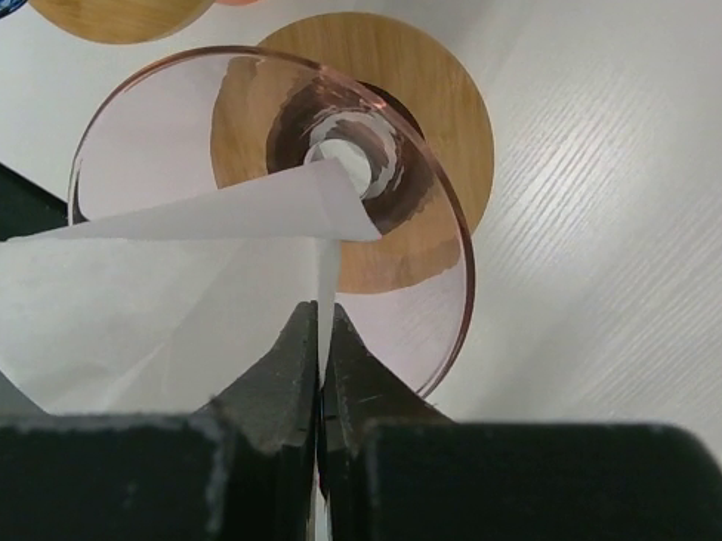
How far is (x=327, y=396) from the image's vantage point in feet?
0.290

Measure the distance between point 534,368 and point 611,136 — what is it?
6.74 inches

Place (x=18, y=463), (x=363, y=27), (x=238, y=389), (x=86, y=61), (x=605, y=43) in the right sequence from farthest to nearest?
(x=86, y=61) → (x=605, y=43) → (x=363, y=27) → (x=238, y=389) → (x=18, y=463)

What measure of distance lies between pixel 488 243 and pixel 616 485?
14.58 inches

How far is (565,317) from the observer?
40.5cm

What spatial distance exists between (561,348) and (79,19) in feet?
1.169

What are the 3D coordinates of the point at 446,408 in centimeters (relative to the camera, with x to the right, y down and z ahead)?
(6.5, 10.7, 45.8)

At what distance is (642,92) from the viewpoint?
336mm

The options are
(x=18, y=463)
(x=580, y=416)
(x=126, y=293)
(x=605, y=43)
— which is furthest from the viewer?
(x=580, y=416)

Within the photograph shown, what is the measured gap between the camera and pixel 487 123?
223mm

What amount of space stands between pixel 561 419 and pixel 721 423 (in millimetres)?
103

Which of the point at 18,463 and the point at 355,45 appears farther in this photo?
the point at 355,45

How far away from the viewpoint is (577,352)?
41.5 centimetres

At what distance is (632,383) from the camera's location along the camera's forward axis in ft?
1.368

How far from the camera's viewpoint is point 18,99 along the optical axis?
1.370ft

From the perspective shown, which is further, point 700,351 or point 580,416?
point 580,416

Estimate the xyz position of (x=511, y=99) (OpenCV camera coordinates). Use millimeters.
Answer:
(91, -104, 352)

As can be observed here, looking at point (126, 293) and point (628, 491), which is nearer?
point (628, 491)

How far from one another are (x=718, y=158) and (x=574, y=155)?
0.257 feet

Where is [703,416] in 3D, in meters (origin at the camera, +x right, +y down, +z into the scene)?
(0.236, 0.100, 0.417)

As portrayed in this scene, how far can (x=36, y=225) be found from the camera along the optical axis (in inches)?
18.08

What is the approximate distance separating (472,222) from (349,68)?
0.079 metres

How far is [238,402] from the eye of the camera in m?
0.080
